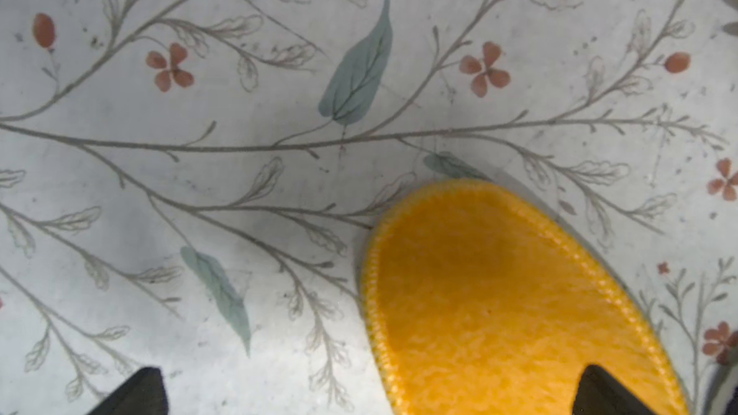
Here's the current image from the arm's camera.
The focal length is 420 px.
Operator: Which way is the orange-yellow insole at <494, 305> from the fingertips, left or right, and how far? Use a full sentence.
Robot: The arm's lateral step to align the jaws with the orange-yellow insole at <494, 305> is 0.037 meters to the right.
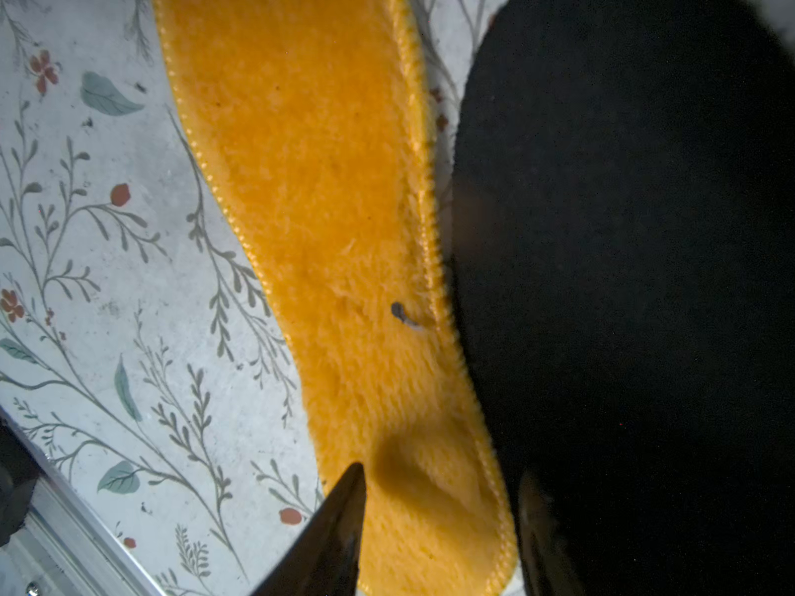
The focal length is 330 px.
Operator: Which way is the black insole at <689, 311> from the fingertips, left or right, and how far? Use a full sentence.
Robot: The arm's lateral step to align the jaws with the black insole at <689, 311> is 0.054 meters to the right.
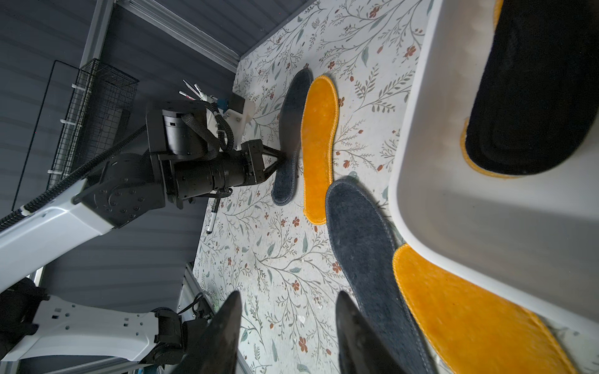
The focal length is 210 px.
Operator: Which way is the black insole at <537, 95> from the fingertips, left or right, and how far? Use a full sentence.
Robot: The arm's lateral step to align the jaws with the black insole at <537, 95> is 0.187 meters to the right.
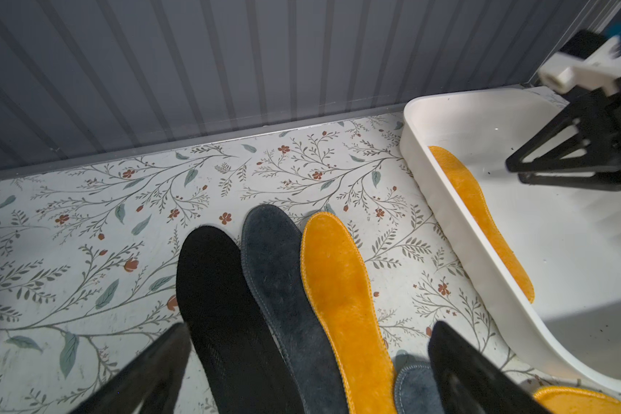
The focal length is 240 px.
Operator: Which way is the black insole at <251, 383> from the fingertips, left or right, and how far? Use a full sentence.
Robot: The arm's lateral step to align the jaws with the black insole at <251, 383> is 0.053 meters to the left.
